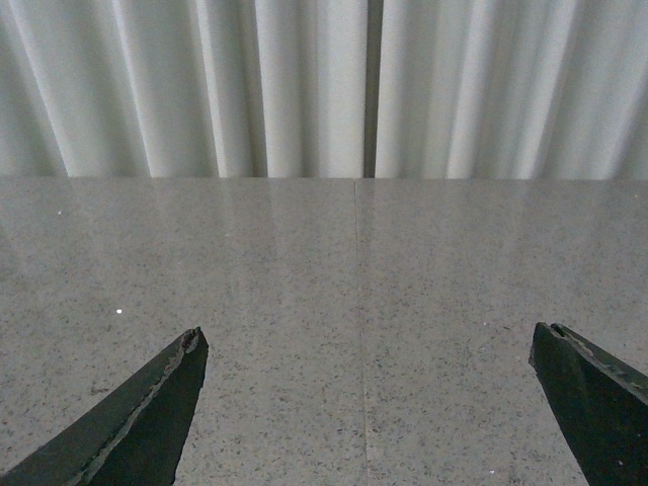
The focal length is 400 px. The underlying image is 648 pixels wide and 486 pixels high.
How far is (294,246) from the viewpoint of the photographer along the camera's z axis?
1.525 feet

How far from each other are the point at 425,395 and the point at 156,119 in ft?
1.841

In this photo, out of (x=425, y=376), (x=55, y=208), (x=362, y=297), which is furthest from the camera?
(x=55, y=208)

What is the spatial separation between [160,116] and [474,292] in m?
0.524

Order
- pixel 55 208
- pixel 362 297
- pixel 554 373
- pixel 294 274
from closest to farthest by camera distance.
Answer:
pixel 554 373 < pixel 362 297 < pixel 294 274 < pixel 55 208

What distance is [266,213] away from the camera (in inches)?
21.25

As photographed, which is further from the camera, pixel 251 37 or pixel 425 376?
pixel 251 37

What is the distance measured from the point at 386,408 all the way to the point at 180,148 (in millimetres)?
548

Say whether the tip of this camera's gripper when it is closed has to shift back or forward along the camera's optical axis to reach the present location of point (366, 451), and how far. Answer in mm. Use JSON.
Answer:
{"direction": "forward", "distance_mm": 150}

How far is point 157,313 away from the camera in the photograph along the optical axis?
36.2 centimetres

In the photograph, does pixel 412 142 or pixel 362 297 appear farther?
pixel 412 142

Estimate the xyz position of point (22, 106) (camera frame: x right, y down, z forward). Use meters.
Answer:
(-0.479, -0.224, 0.633)

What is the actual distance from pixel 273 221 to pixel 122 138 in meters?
0.340

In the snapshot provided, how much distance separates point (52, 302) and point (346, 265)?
0.286 m

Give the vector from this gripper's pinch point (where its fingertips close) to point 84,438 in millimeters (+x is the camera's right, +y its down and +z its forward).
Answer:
(-46, 8, -37)

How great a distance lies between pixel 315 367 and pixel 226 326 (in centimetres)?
9.0

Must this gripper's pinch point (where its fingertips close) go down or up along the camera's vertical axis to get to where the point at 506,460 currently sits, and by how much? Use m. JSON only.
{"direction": "down", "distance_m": 0.108}

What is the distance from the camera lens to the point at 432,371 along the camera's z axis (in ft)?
1.001

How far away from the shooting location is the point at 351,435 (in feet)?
0.851

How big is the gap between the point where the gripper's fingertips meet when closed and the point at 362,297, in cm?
28.4

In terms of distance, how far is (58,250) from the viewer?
17.95 inches

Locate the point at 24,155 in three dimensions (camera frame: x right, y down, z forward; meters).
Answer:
(-0.499, -0.154, 0.664)

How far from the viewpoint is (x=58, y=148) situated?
65.6cm

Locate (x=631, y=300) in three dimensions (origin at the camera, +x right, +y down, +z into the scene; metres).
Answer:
(0.291, 0.050, 0.379)

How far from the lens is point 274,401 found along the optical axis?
28.2cm

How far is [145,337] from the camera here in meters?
0.335
